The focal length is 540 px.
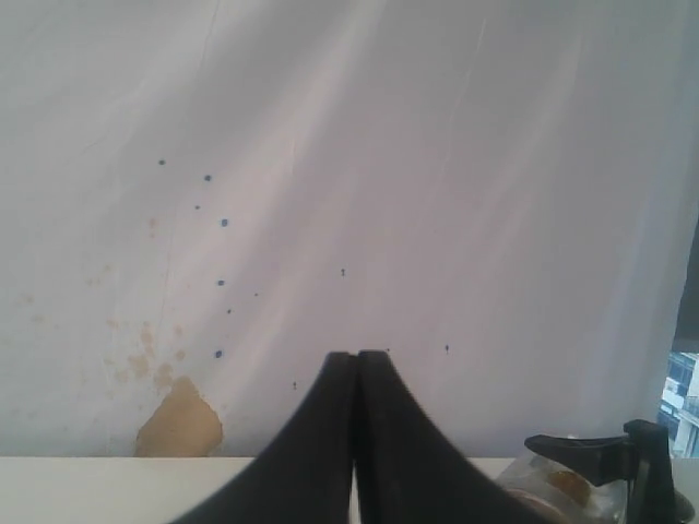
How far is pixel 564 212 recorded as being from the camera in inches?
33.28

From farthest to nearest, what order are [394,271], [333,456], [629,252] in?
1. [629,252]
2. [394,271]
3. [333,456]

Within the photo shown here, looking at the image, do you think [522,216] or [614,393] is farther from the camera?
[614,393]

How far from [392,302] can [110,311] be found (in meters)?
0.394

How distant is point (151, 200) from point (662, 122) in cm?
77.5

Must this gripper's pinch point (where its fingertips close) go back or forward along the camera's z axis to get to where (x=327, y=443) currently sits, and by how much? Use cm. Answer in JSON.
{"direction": "back", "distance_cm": 4.1}

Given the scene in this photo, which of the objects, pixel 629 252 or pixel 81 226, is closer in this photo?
pixel 81 226

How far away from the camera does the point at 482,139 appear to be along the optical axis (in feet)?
2.596

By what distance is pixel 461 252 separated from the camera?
0.822m

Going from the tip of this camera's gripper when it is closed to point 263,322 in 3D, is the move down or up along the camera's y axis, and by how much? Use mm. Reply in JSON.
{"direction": "down", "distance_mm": 90}

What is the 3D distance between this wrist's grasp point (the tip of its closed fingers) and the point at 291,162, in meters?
0.635

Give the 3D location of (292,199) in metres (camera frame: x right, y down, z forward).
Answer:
(-0.078, -0.053, 0.745)

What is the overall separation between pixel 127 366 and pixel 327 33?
523mm

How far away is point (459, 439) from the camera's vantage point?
0.889 meters

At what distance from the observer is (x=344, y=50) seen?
722 millimetres

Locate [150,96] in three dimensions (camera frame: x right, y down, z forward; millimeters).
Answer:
(-248, -176, 678)

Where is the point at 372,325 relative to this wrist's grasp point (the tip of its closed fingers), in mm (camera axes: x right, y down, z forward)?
(35, 102, 694)

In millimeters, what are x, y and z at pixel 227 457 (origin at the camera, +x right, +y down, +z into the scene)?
(-170, 311, 764)

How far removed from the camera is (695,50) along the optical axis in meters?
0.844

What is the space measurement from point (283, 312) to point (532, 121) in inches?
18.25

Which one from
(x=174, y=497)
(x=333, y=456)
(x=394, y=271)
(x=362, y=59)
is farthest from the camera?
(x=394, y=271)

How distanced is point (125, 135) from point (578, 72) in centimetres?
64.6

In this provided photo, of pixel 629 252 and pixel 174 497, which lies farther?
pixel 629 252

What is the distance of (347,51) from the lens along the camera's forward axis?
723 millimetres

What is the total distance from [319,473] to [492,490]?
0.86 inches

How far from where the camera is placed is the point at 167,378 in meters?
0.754

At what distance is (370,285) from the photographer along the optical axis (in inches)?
31.45
